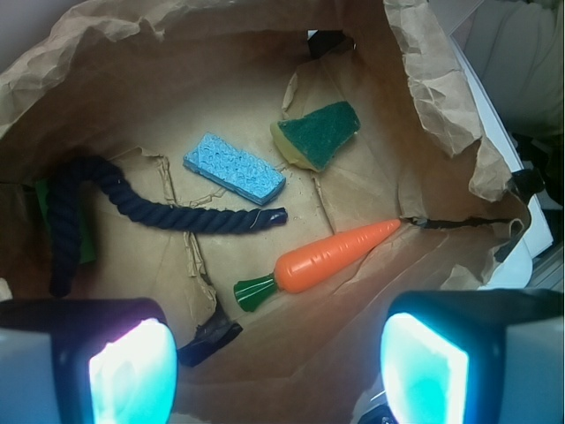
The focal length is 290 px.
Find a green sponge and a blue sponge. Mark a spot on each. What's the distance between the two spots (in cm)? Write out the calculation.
Green sponge: pixel (320, 132), depth ~ 19.4 cm
Blue sponge: pixel (235, 166), depth ~ 20.6 cm
Difference across the image ~ 6.1 cm
Depth difference = 20.6 - 19.4 = 1.2 cm
Total distance = sqrt(difference across the image**2 + depth difference**2) = sqrt(6.1**2 + 1.2**2) = 6.2 cm
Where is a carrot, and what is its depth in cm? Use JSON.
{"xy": [330, 257], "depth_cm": 20.4}
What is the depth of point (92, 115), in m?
0.196
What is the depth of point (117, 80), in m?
0.185
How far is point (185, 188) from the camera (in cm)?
22.3
